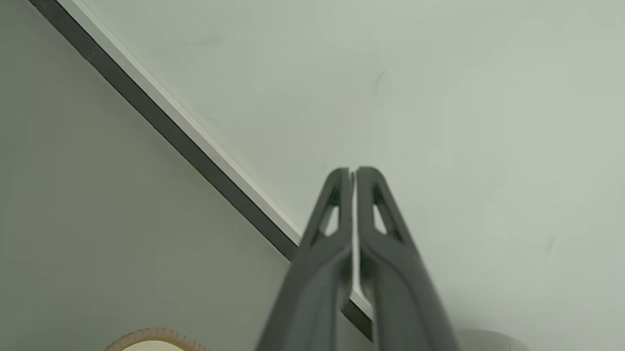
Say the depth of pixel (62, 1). 64.4 cm
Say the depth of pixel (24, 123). 57.6 cm
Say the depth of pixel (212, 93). 69.3 cm
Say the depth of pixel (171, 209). 70.1 cm
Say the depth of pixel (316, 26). 59.5 cm
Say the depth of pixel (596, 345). 82.0 cm
